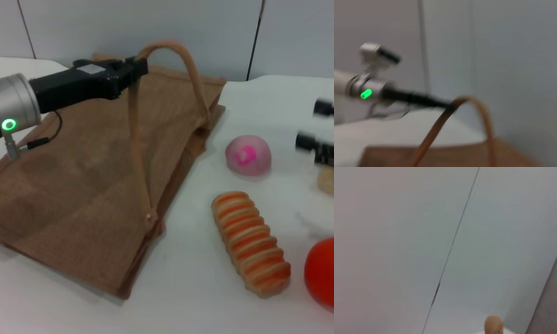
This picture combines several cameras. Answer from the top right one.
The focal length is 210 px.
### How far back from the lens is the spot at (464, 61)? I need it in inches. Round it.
28 in

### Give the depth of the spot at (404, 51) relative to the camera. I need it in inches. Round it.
36 in

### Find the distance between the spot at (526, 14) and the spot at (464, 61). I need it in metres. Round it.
0.28 m

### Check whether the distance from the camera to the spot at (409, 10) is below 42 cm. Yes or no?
no

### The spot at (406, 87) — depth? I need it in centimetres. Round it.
94 cm

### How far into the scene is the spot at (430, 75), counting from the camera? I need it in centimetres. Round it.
95 cm

